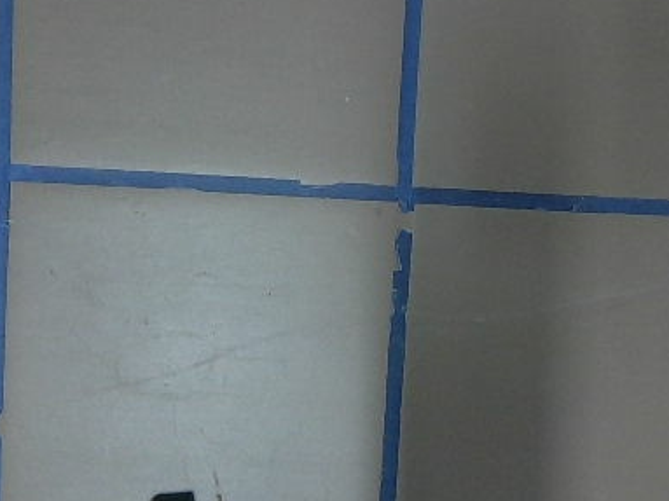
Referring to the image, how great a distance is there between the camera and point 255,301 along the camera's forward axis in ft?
1.621

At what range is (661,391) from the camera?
1.612 ft

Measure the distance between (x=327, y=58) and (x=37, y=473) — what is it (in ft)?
1.009

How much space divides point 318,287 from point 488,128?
0.140m

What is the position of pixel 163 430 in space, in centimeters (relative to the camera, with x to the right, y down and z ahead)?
(-10.4, 10.9, 50.5)

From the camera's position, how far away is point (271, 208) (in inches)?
19.19

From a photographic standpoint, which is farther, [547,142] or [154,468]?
[154,468]

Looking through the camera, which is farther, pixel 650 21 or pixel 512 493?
pixel 512 493

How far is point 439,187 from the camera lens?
1.583 ft

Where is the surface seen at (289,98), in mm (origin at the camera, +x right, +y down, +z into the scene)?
(-27, -90, 480)

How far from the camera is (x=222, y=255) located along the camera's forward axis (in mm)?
492

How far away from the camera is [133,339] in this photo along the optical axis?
0.499m

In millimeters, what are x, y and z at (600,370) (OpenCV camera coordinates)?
(162, 74, 491)

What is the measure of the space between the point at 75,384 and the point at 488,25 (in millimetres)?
329

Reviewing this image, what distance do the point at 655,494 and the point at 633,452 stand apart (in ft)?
0.100

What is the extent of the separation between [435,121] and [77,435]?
289mm

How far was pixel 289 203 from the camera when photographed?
48.7 centimetres

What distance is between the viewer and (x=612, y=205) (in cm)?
48.0

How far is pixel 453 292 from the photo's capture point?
1.605 ft

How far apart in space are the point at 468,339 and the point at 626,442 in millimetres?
117
